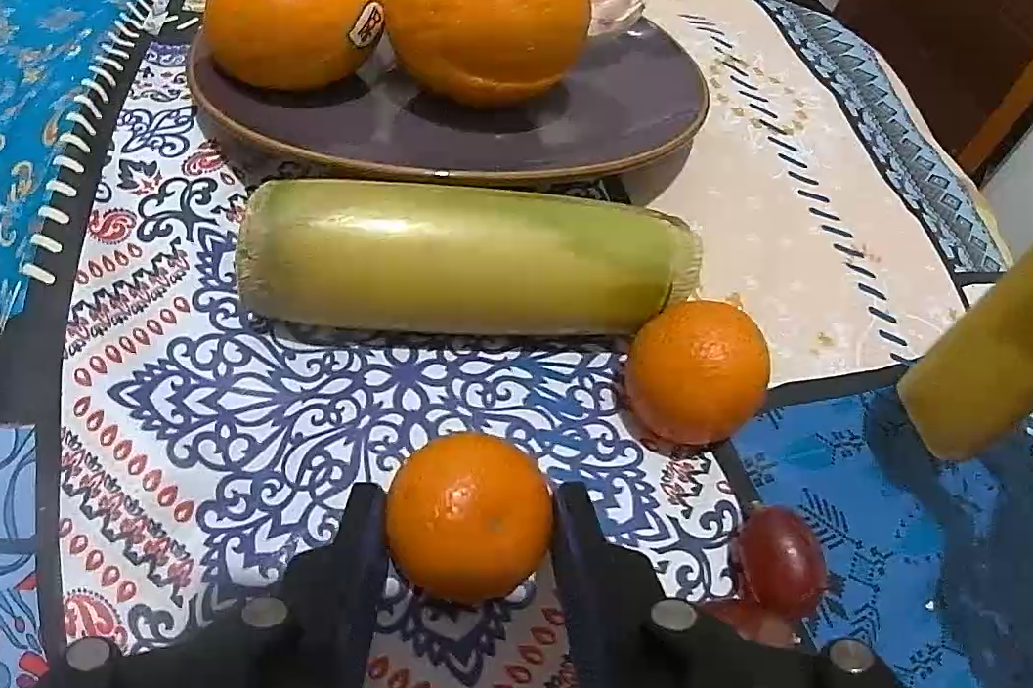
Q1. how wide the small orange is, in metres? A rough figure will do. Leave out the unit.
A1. 0.03

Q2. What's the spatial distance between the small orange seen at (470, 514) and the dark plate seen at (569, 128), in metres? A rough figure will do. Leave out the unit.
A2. 0.14

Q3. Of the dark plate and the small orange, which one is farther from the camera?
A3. dark plate

